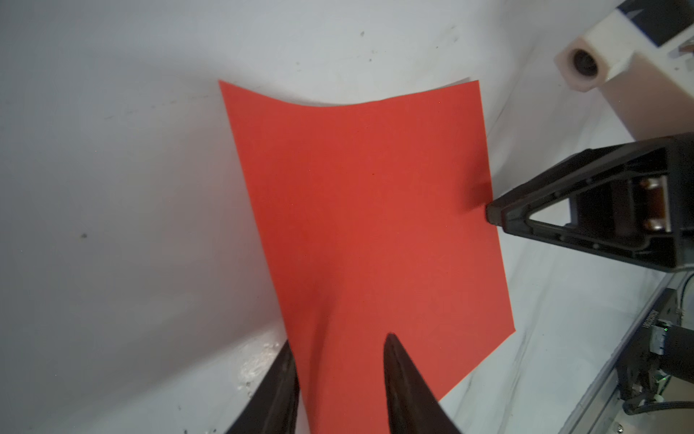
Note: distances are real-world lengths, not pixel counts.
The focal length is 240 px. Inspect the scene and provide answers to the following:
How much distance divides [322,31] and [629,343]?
19.71 inches

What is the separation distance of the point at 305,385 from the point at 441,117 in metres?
0.175

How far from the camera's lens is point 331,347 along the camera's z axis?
5.31 inches

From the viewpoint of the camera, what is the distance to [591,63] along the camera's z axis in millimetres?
153

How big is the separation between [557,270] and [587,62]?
17.7cm

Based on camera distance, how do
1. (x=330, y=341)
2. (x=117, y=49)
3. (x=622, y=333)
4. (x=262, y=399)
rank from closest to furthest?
(x=262, y=399), (x=117, y=49), (x=330, y=341), (x=622, y=333)

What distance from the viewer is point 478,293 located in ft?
0.623

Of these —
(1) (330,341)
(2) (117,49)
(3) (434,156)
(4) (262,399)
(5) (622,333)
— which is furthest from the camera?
(5) (622,333)

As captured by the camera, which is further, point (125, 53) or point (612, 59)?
point (612, 59)

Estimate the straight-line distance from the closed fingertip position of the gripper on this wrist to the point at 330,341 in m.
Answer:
0.044

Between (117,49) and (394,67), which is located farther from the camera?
(394,67)

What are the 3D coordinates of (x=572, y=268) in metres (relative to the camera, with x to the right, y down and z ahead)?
(0.239, 0.057, 0.254)

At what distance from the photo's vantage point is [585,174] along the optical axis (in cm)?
14.1

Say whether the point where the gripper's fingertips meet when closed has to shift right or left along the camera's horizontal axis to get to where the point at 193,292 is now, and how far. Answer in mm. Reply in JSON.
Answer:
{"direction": "left", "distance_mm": 66}

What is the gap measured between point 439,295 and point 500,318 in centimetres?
7.7

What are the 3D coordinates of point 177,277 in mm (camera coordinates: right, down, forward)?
(-72, 27, 105)

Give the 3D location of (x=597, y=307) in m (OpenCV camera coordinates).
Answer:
(0.293, 0.104, 0.280)

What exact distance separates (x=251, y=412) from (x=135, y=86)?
117 mm

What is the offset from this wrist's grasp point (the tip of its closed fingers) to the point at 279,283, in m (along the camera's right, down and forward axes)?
(-0.032, -0.017, 0.029)

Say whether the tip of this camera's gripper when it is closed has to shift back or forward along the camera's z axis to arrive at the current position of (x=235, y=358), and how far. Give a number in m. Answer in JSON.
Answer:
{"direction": "forward", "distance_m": 0.022}

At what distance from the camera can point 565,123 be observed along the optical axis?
0.243 m

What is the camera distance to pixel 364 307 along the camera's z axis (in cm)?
14.4

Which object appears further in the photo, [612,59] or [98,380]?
[612,59]

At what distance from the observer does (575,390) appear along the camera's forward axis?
26.1 cm

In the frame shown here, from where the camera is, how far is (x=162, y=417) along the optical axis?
104 mm

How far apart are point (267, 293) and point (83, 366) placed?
7.0cm

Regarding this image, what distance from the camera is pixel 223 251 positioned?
4.43 inches
